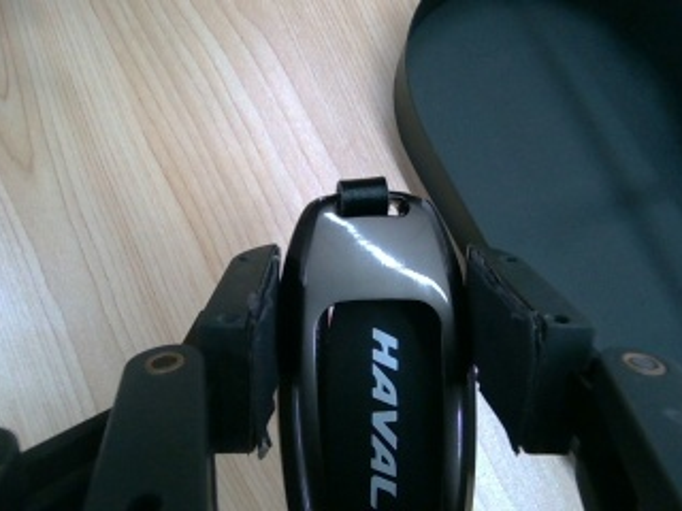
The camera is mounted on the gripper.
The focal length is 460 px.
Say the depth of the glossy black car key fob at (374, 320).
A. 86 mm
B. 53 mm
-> A.
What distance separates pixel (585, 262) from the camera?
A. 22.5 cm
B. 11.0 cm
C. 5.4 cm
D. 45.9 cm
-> A.
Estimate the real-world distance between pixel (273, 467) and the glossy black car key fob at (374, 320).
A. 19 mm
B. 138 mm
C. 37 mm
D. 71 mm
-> B.
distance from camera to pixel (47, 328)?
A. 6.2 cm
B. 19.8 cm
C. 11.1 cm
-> B.
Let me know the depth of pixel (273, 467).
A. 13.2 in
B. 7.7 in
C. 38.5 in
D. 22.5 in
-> B.
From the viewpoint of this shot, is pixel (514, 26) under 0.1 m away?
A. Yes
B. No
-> B.
